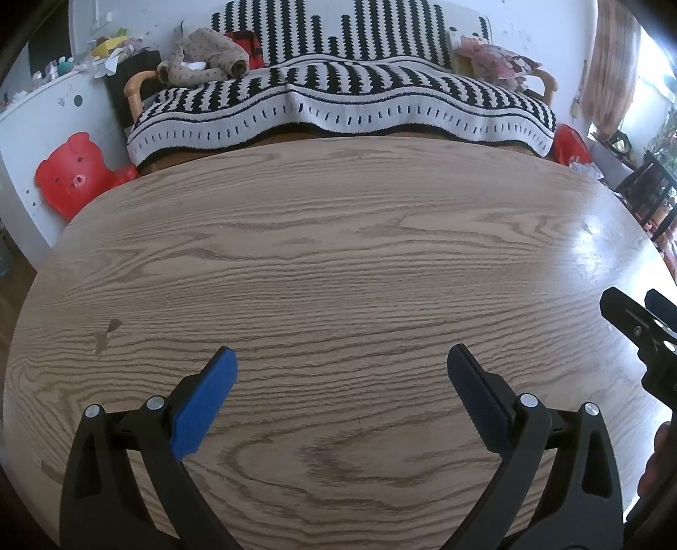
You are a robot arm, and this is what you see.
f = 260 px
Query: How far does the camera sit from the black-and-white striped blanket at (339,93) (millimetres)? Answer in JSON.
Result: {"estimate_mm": 623}
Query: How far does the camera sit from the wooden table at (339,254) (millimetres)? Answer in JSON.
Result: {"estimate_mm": 204}
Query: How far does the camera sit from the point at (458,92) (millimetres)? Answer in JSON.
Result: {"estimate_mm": 623}
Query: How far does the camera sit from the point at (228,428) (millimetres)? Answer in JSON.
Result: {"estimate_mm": 124}
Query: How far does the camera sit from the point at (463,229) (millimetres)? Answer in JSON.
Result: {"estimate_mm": 221}
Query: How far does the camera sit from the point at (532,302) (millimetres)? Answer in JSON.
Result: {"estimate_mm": 170}
